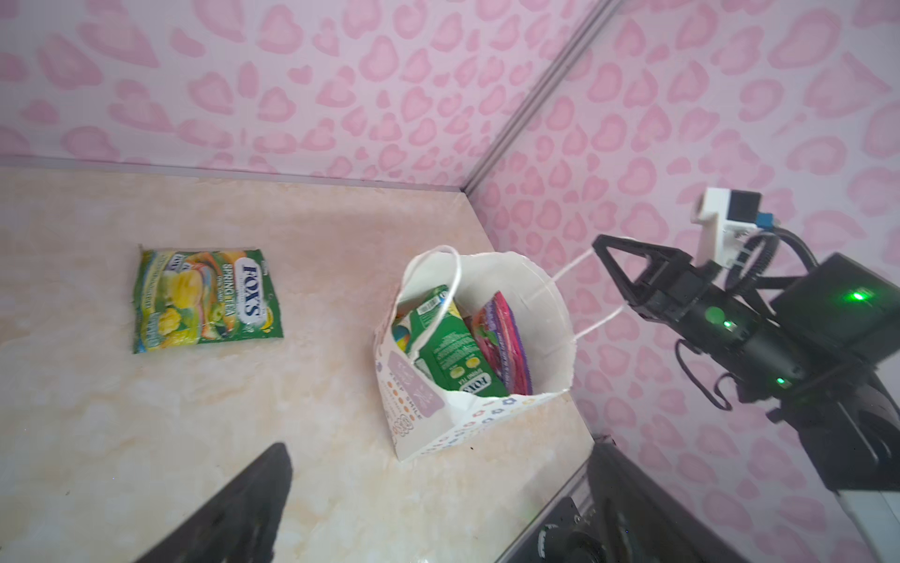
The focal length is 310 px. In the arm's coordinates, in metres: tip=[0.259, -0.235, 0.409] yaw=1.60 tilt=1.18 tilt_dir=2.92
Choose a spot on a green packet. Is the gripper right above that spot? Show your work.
Green packet: at (448, 346)
Where the gripper would land: (256, 519)
Error right in the image ≈ 0.154 m
Error up in the image ≈ 0.170 m
Image right, in the arm's axes = (cos(yaw), sin(yaw)) = (cos(1.60), sin(1.60)) = (-0.029, 1.000)
Image up, in the arm's axes = (-sin(yaw), cos(yaw)) = (-1.000, -0.029)
Move = error right × image right + error up × image up = 0.154 × (-0.029, 1.000) + 0.170 × (-1.000, -0.029) = (-0.174, 0.149) m
New position = tip + move = (0.259, -0.235) + (-0.174, 0.149) = (0.085, -0.086) m
Distance to move = √((-0.174)² + 0.149²) = 0.229 m
Lined up (within 0.02 m)? 0.229 ≥ 0.02, so no
